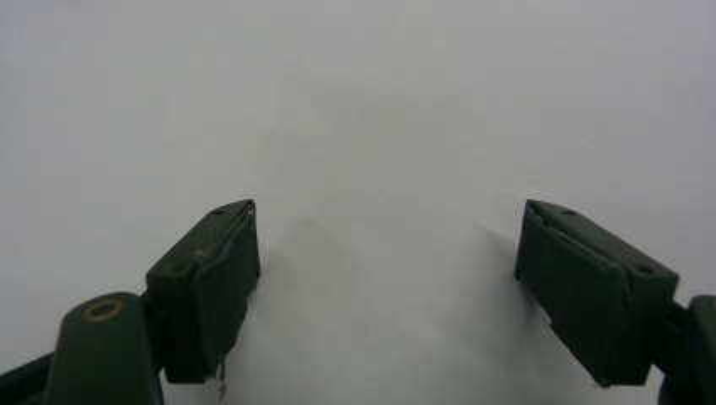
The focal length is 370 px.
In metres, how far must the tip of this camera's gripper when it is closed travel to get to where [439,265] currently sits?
0.020

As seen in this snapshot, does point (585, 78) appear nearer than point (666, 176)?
No

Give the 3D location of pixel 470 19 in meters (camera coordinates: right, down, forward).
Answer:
(0.051, -0.083, 0.166)

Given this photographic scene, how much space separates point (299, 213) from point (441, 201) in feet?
0.150

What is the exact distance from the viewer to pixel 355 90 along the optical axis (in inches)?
5.62

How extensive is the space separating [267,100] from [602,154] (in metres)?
0.124

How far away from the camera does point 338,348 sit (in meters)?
0.097

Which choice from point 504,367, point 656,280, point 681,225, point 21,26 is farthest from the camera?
point 21,26

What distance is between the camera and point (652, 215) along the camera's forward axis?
4.65 inches

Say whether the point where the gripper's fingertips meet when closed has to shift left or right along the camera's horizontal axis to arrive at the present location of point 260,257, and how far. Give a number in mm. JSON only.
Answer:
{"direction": "left", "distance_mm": 38}

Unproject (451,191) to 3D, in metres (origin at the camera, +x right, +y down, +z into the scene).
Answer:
(0.031, -0.003, 0.121)

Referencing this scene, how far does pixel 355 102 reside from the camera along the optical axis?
13.9cm

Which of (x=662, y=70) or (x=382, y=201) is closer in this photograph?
(x=382, y=201)

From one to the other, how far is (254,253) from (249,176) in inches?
1.69

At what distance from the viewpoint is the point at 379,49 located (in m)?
0.154

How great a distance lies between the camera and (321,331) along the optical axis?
9.9cm

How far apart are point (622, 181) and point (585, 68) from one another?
0.184 ft

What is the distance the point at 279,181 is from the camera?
12.3cm

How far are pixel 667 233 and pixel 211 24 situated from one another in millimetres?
192

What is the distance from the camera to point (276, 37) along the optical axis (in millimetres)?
157

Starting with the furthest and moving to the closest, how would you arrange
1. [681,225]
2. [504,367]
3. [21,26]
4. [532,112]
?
1. [21,26]
2. [532,112]
3. [681,225]
4. [504,367]

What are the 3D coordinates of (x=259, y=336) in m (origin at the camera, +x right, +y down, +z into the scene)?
(-0.026, 0.036, 0.099)

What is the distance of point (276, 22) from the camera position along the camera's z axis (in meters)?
0.163

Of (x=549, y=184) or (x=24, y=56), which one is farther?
(x=24, y=56)

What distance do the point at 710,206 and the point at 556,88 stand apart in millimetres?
65

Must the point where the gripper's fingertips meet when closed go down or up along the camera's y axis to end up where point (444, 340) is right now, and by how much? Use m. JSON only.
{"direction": "down", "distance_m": 0.031}

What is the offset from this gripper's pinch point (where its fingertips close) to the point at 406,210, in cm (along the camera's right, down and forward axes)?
(0.7, -0.4, 0.5)
